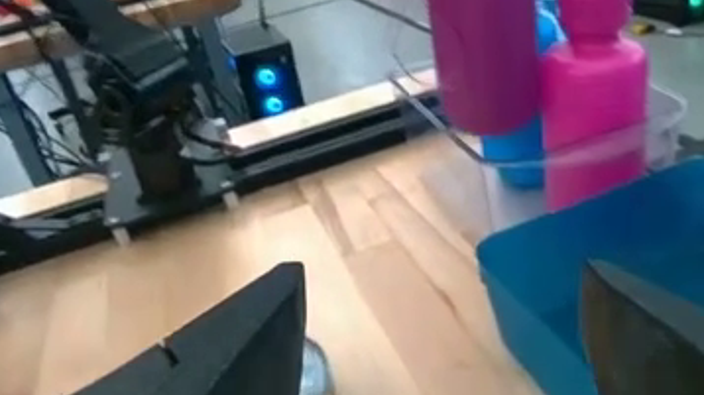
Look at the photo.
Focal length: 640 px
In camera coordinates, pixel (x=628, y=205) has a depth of 41.1 centimetres.
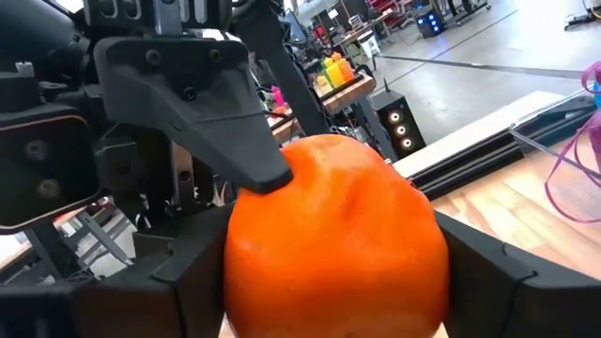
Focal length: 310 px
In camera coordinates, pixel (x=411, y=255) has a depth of 7.3 centimetres.
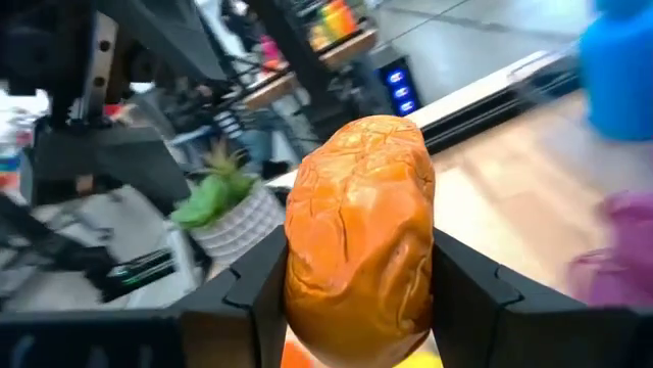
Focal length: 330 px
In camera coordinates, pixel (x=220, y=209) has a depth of 47.2 centimetres.
